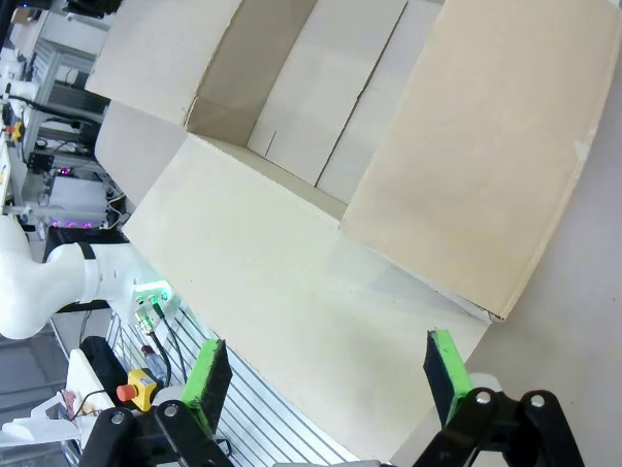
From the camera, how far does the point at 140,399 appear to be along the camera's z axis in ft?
2.258

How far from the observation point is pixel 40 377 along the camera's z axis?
2596mm

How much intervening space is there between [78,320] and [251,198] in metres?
2.783

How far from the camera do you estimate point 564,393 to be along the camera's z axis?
0.264m

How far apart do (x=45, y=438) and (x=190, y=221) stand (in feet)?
2.571

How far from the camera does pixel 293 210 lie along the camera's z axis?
30.0 centimetres

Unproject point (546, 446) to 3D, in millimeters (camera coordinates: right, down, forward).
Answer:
(58, 52, 68)

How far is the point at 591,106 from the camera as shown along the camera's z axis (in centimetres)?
18.0

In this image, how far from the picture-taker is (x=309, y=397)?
24.7 cm

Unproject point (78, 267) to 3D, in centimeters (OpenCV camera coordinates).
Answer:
(-40.0, 5.8, 55.8)

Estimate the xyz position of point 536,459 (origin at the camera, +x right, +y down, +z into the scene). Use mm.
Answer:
(58, 58, 71)

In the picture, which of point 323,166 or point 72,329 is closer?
point 323,166

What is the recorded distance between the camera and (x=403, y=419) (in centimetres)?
22.0

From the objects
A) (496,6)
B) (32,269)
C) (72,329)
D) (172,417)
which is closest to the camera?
(172,417)

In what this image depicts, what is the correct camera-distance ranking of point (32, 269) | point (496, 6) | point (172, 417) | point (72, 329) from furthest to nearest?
1. point (72, 329)
2. point (32, 269)
3. point (496, 6)
4. point (172, 417)

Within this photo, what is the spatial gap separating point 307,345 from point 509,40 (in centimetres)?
24.9

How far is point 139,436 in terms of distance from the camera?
0.085 metres

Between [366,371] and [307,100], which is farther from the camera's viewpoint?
[307,100]

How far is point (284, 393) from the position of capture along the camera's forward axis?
25.4 centimetres

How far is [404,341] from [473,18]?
21.8 cm

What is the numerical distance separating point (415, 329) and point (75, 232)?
2017 millimetres

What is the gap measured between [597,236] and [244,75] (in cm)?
40.3

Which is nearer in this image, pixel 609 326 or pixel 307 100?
pixel 609 326
